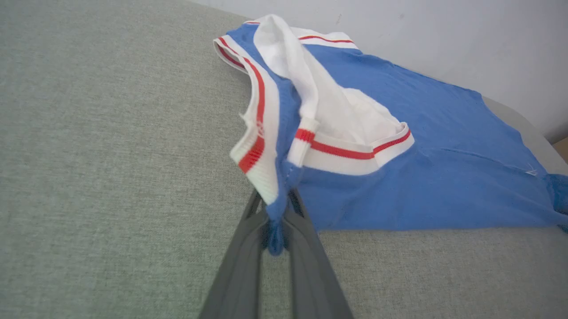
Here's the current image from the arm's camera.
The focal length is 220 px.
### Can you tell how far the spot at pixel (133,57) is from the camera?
It's roughly 18.1 cm from the lens.

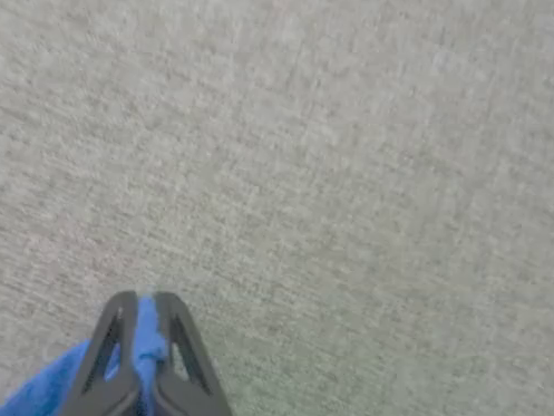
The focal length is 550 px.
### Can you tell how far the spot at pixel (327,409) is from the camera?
It's roughly 10.7 cm from the lens.

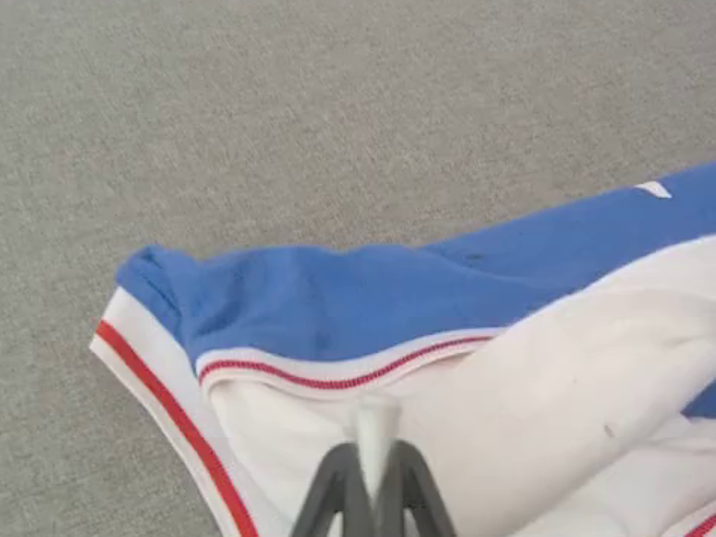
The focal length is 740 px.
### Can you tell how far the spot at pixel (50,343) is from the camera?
It's roughly 23.4 cm from the lens.

